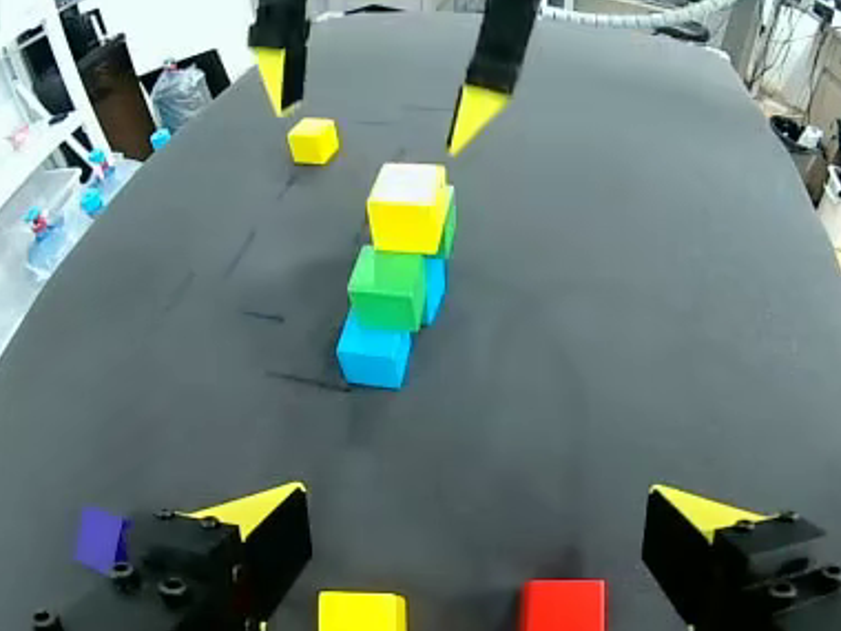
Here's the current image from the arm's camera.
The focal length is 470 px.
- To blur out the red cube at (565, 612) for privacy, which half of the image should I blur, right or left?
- Right.
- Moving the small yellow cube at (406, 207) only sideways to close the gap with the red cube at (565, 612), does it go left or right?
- Right.
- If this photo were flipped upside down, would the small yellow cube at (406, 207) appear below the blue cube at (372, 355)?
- Yes.
